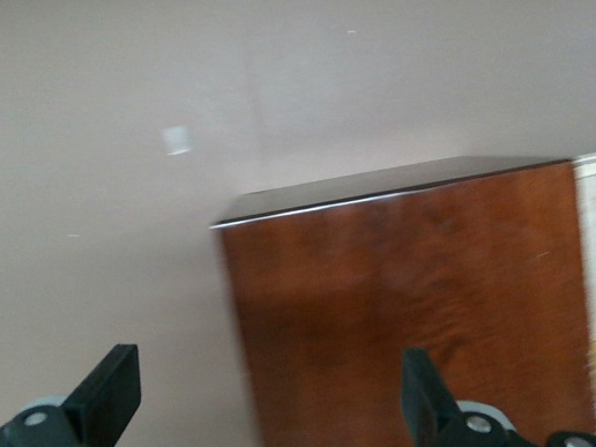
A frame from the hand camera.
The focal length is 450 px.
I want to know how far the spot at pixel 434,110 is from the camera.
[1] 19.9 inches [2] 9.1 inches

[1] 19.9 inches

The spot at pixel 136,218 further away than the spot at pixel 518,389?
[1] No [2] Yes

[2] Yes

Which is closest to the camera between the spot at pixel 20,136 and the spot at pixel 521,274?
[1] the spot at pixel 521,274 [2] the spot at pixel 20,136

[1] the spot at pixel 521,274

Camera distance of the spot at pixel 410,158?
[1] 42.2 inches [2] 88.3 inches [3] 9.6 inches [4] 20.1 inches

[4] 20.1 inches

distance camera the spot at pixel 151,161
[1] 11.8 inches [2] 19.7 inches

[2] 19.7 inches

Please give distance of the spot at pixel 20,136 from the spot at pixel 518,389.
[1] 43.8 inches [2] 21.5 inches

[2] 21.5 inches

